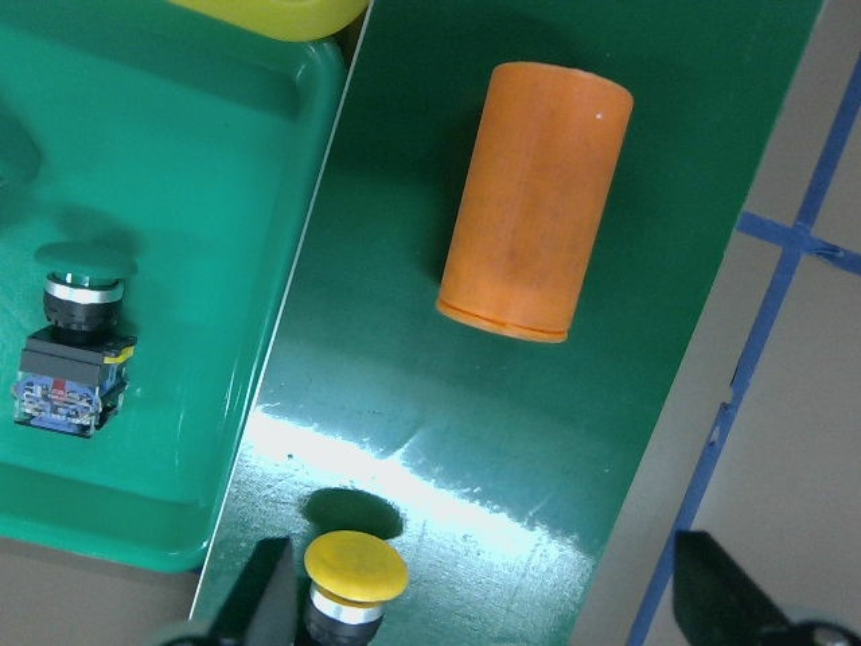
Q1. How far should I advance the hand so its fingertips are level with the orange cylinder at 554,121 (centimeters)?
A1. 3.1 cm.

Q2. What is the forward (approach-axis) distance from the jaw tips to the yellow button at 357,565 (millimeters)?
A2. 64 mm.

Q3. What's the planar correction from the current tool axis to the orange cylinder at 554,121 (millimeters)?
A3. Right 23 mm, up 112 mm.

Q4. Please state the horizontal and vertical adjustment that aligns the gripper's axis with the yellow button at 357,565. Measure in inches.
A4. Left 1.6 in, down 1.5 in.

